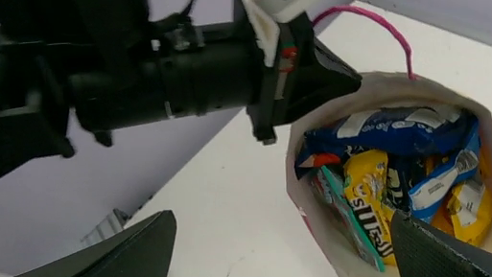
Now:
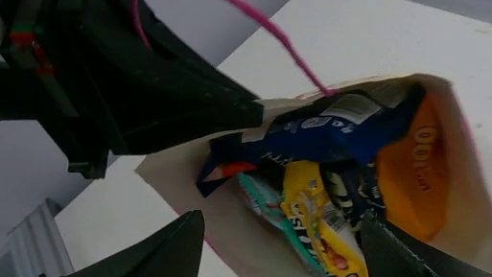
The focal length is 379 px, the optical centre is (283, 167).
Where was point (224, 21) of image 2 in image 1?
hidden
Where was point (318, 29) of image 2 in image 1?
[361, 54]
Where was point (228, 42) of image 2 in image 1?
hidden
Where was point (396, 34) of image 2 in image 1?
[435, 63]
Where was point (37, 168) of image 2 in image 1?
[108, 182]
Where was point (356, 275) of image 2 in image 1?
out of view
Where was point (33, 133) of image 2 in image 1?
[106, 152]
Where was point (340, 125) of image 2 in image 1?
moved
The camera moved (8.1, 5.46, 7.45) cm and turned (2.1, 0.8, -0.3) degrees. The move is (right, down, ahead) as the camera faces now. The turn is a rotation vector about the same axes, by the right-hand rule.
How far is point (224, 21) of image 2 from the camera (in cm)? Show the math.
Match in image 1: hidden, so can't triangulate
Depth by eye ≈ 74.6 cm
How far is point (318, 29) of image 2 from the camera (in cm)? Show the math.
Match in image 1: (361, 54)
Lens distortion: small
With the camera's turn undone = (361, 54) rotated by (-2.1, -0.8, 0.3) degrees = (355, 70)
Parallax in y = 70 − 29 = 41 px
Pixels from centre = 70 − 167 = -97 px
Depth = (focal length × move down − pixels from centre × move ahead) ÷ parallax = (379 × 5.46 − (-97) × 7.45) ÷ 41 = (2069.34 − (-722.65)) ÷ 41 = 2791.99 ÷ 41 = 68.1 cm
